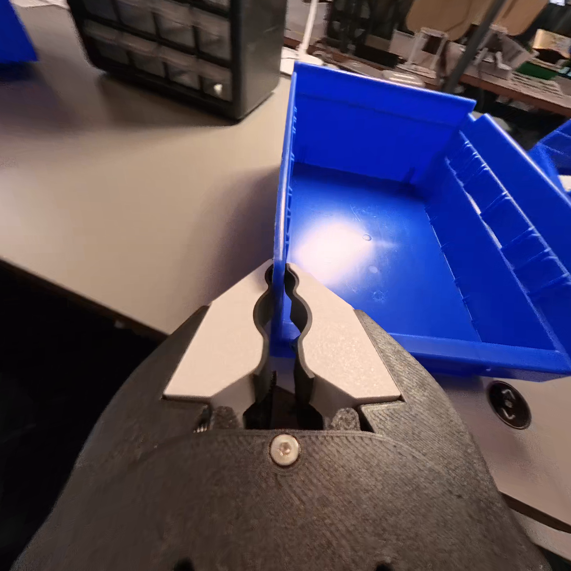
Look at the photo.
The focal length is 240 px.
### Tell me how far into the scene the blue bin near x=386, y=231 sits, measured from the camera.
I'd estimate 28cm.

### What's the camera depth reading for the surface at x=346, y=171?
Estimated at 34cm.

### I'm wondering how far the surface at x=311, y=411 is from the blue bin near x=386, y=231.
About 21cm.

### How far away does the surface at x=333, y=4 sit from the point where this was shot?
Roughly 143cm.

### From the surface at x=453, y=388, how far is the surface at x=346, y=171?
Around 29cm.

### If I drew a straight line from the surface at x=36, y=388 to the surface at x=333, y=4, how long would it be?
Straight line: 221cm.

